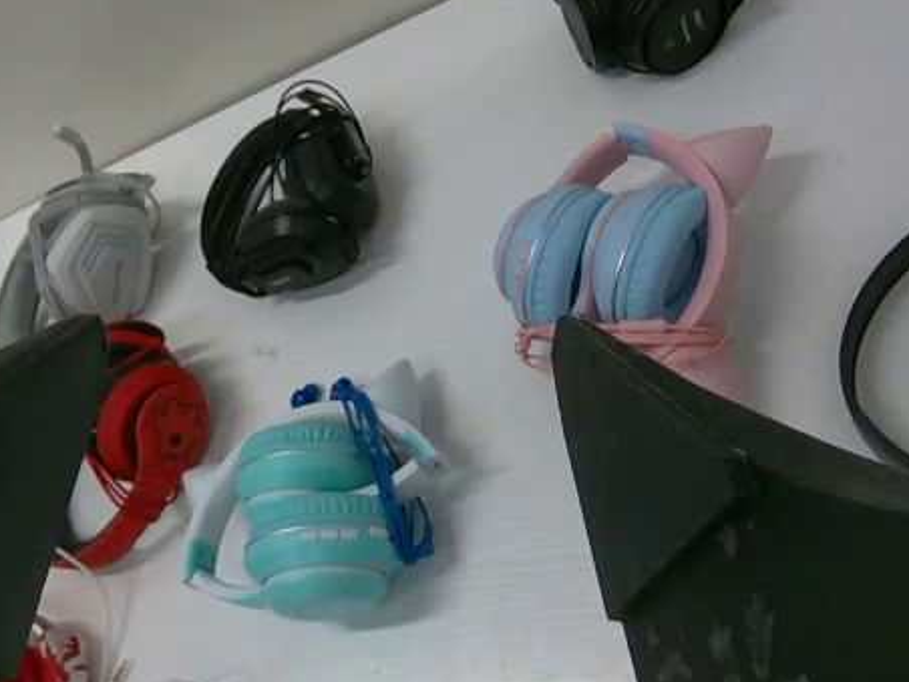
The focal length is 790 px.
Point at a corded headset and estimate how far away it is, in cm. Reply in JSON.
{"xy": [81, 260], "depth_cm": 66.5}
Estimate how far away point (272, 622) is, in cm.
48.2
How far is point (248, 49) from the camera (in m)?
0.766
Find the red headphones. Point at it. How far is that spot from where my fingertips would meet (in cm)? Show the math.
Where the fingertips would meet: pixel (324, 335), depth ≈ 14.9 cm
Red headphones: pixel (151, 425), depth ≈ 53.4 cm
Ahead = object depth - fingertip depth = 53.4 - 14.9 = 38.5 cm
Right of the fingertips ≈ -13.2 cm
Down from the fingertips ≈ 11.1 cm
Total distance = sqrt(ahead^2 + right^2 + down^2) = sqrt(38.5^2 + (-13.2)^2 + 11.1^2) = 42.2 cm
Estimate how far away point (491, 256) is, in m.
0.540
